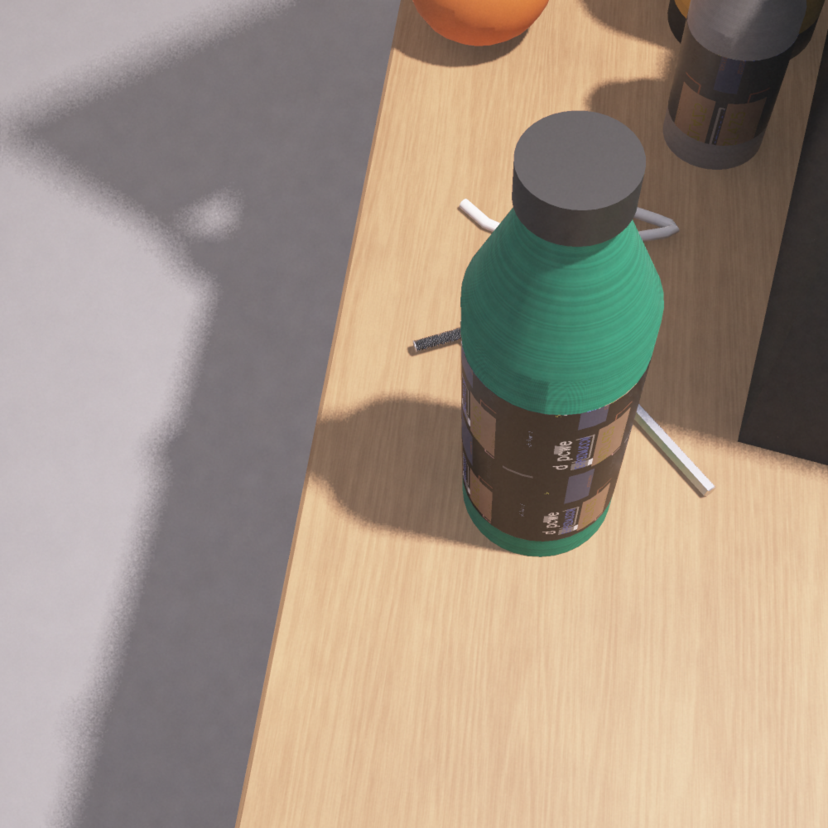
Checking: how far is the bottle seen at [556, 337] from my camera right now? No need to be exact.
Approx. 271 millimetres
Which object, point [632, 454] or point [499, 199], has more distance to the camera?
Point [499, 199]
How far into the scene is the bolt seen at [437, 339], counting from the camera? No need to be exact.
Approx. 426 millimetres
Could you estimate how far point [809, 692] is from the camera? No need to be exact.
Approx. 359 millimetres
